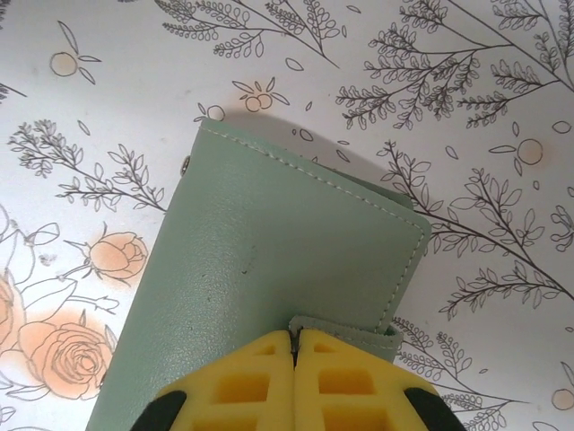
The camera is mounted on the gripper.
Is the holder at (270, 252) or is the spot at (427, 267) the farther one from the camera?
The spot at (427, 267)
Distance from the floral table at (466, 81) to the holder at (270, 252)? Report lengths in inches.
3.5 inches
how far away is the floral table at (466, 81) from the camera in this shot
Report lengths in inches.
4.7 inches
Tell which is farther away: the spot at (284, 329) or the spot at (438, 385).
The spot at (438, 385)
